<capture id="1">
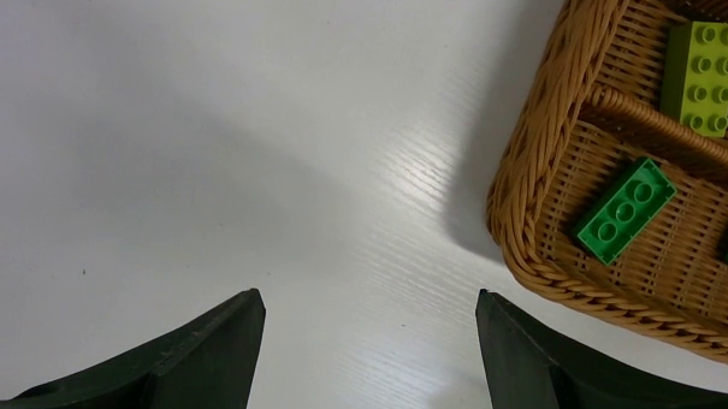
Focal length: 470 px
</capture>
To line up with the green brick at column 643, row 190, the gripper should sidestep right.
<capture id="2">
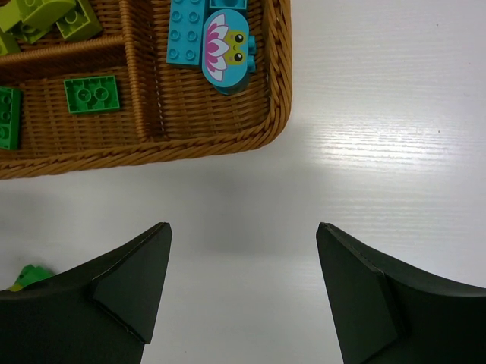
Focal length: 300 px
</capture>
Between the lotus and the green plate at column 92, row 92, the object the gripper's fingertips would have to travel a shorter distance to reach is the lotus.
